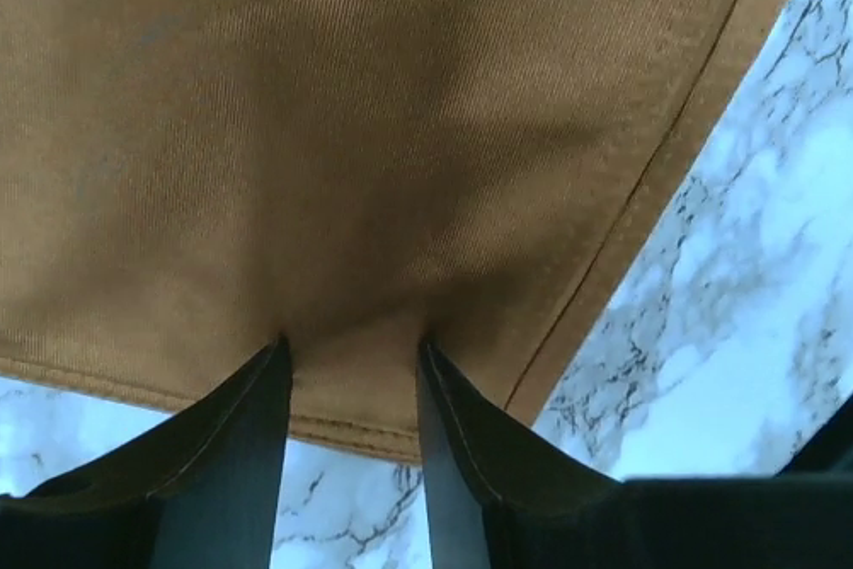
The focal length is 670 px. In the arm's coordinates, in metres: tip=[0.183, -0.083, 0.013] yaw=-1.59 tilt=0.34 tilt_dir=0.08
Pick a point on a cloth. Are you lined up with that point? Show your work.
Cloth: at (171, 113)
Going straight down, the gripper lands at: (349, 354)
Error right in the image ≈ -0.031 m
Error up in the image ≈ 0.055 m
Image right, in the arm's axes = (cos(yaw), sin(yaw)) = (cos(-1.59), sin(-1.59)) = (-0.019, -1.000)
Image up, in the arm's axes = (-sin(yaw), cos(yaw)) = (1.000, -0.019)
Move = error right × image right + error up × image up = -0.031 × (-0.019, -1.000) + 0.055 × (1.000, -0.019) = (0.056, 0.030) m
Goal = tip + move = (0.183, -0.083) + (0.056, 0.030) = (0.239, -0.053) m
Length of the move = √(0.056² + 0.030²) = 0.064 m
Lined up (within 0.02 m)? 0.064 ≥ 0.02, so no
